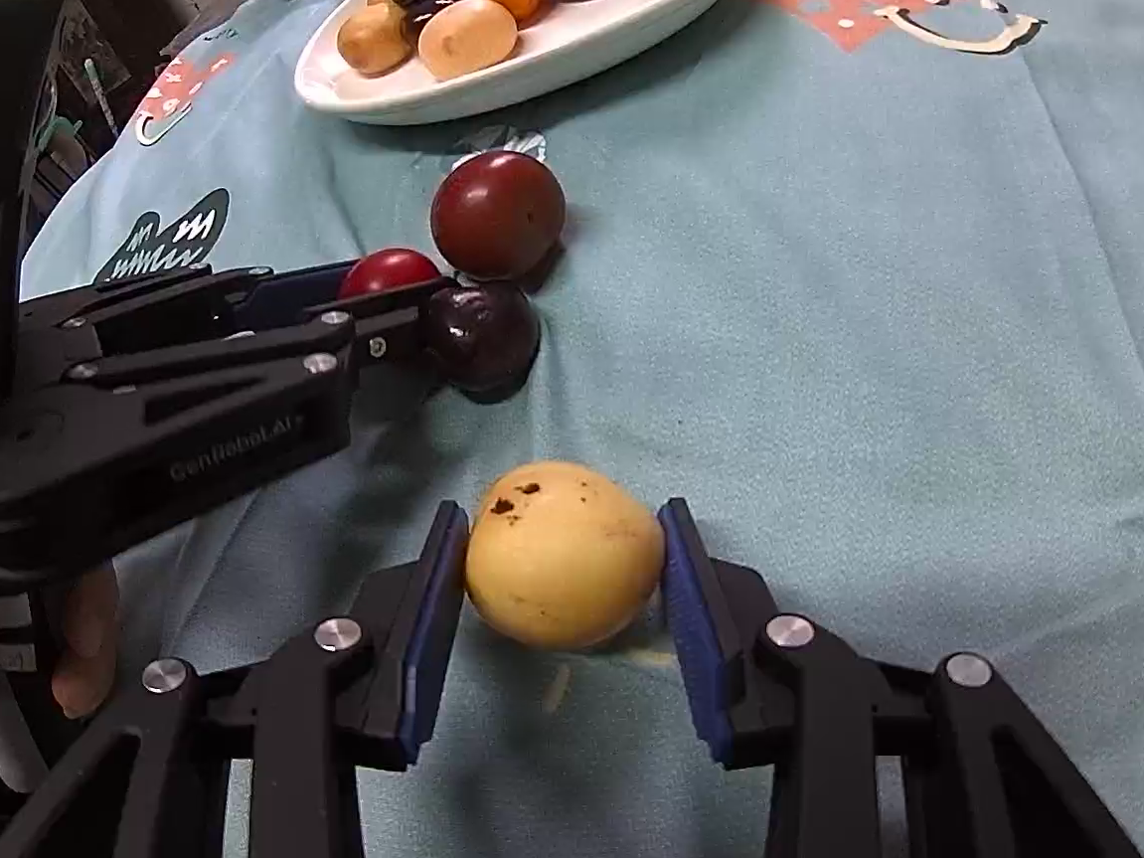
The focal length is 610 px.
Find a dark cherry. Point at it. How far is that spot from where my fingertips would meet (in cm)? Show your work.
Where the fingertips would meet: pixel (571, 533), depth: about 12.9 cm
Dark cherry: pixel (483, 330), depth: about 15.6 cm
Ahead = object depth - fingertip depth = 15.6 - 12.9 = 2.7 cm
Right of the fingertips: about -2.2 cm
Down from the fingertips: about -4.5 cm
Total distance = sqrt(ahead^2 + right^2 + down^2) = sqrt(2.7^2 + (-2.2)^2 + (-4.5)^2) = 5.7 cm
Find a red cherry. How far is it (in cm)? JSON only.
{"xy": [389, 267], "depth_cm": 17.2}
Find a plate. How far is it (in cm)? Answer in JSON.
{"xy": [576, 39], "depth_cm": 19.2}
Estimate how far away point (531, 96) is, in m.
0.219
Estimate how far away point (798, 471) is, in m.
0.128
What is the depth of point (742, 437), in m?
0.137
